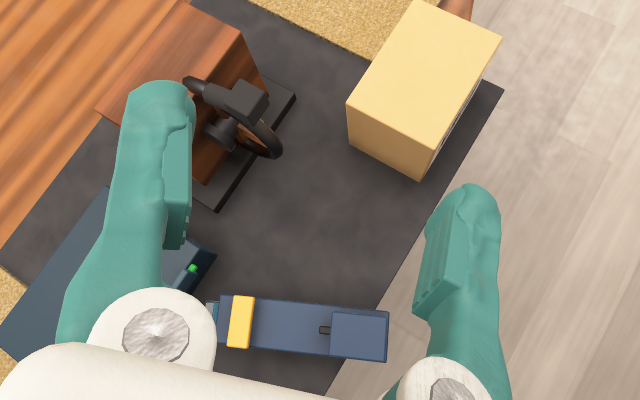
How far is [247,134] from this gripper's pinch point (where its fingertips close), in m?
0.327

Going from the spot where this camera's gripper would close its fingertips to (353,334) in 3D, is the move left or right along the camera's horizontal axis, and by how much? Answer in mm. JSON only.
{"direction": "right", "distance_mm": 30}

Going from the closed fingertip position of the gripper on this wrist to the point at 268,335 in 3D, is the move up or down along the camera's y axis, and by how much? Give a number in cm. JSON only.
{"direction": "down", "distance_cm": 15.0}

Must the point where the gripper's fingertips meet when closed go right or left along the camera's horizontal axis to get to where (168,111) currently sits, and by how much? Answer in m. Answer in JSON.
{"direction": "left", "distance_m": 0.036}

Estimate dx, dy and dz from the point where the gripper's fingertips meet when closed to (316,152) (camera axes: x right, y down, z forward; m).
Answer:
(-0.005, -0.049, 0.402)

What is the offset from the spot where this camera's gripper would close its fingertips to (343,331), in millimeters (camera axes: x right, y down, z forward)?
(21, 132, 266)

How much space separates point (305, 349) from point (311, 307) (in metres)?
0.042

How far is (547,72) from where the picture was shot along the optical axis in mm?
1360

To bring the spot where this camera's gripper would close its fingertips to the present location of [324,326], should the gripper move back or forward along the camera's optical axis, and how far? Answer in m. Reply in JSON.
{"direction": "forward", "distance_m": 0.303}

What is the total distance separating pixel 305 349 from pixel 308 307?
0.041 metres

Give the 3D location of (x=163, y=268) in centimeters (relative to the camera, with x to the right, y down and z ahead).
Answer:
(-16.6, 7.3, 44.6)

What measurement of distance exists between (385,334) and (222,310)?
0.174 m

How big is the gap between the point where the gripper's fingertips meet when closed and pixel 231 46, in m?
0.325

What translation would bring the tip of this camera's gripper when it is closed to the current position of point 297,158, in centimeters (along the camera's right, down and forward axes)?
(-2.9, -4.2, 40.3)

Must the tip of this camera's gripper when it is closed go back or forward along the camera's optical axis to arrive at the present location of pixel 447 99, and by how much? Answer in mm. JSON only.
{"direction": "forward", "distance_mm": 285}

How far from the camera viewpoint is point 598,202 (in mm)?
1244

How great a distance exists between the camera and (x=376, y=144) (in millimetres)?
470

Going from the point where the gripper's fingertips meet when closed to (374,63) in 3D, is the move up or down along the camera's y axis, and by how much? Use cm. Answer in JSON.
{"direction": "up", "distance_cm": 12.8}

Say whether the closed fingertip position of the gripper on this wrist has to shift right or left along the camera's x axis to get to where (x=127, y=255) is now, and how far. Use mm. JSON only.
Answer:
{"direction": "left", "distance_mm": 34}

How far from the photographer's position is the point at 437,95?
1.343 feet
